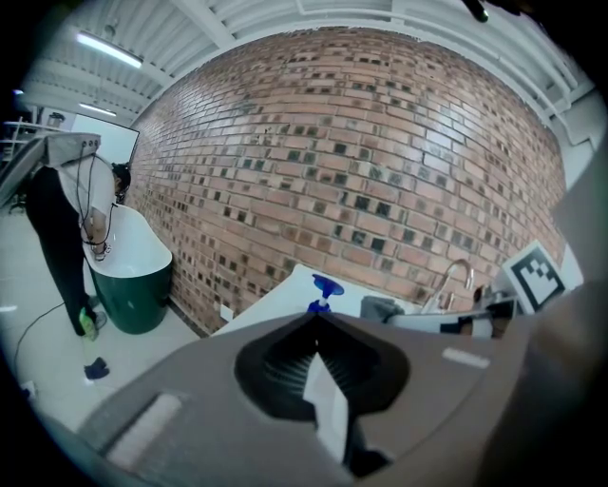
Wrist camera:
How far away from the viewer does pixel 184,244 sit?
Approximately 72.6 cm.

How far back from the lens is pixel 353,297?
Approximately 45.8 cm.

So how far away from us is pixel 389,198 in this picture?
Approximately 44.3 cm.

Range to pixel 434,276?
Approximately 41.8 cm.

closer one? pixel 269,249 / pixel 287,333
Pixel 287,333.

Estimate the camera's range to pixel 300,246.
Approximately 53.8 cm.

